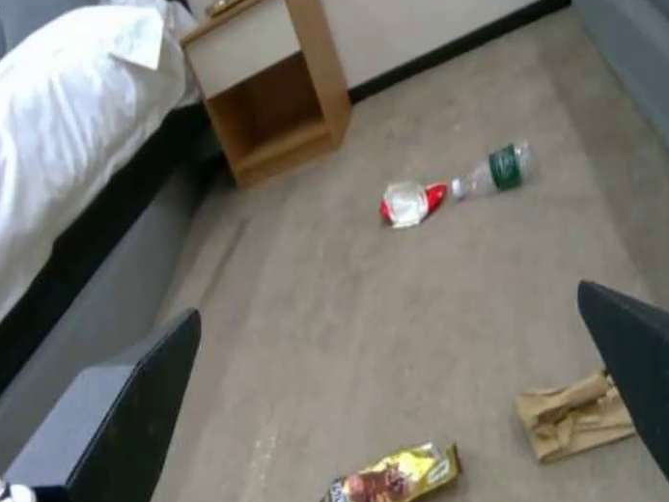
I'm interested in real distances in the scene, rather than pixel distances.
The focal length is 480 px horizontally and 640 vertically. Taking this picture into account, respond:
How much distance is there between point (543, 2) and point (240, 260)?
48.17 inches

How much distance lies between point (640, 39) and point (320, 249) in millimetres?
749

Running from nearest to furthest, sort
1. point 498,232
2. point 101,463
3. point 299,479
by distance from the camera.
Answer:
point 101,463, point 299,479, point 498,232

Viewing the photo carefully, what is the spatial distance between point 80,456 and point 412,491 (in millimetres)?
595

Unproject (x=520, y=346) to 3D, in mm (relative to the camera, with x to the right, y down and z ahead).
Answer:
(285, 109, 714)

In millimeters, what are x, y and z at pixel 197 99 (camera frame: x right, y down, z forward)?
(-477, -397, 1687)

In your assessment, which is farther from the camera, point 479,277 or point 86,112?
point 86,112

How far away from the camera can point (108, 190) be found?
1.308 metres

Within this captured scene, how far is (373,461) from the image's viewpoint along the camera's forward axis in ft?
2.271

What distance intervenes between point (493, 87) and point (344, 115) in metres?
0.557

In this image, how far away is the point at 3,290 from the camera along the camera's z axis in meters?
0.933

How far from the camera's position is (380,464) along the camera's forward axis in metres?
0.664

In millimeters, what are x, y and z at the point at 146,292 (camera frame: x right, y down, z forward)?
(-519, 87, 1335)

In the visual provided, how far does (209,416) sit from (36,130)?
0.613 m

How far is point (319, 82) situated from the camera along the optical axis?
1.589 m

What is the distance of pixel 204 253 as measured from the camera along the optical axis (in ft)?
4.983

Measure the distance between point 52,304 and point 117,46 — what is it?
1.868ft

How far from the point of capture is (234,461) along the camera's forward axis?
0.822m

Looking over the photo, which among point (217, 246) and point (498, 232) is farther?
point (217, 246)

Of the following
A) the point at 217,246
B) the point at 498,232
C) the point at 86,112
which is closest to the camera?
the point at 498,232

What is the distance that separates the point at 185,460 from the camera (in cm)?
88.4

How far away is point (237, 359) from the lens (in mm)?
1030

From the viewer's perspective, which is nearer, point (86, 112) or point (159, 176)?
point (86, 112)
